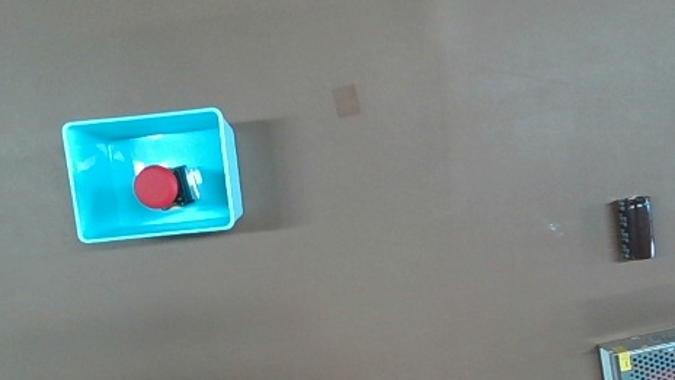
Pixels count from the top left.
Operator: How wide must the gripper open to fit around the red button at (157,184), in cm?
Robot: 3.8 centimetres
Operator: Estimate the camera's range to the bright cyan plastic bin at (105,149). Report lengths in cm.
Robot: 55.6 centimetres
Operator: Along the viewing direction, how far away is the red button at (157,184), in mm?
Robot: 497 millimetres
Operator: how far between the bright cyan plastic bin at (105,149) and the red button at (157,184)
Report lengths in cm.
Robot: 10.4 centimetres
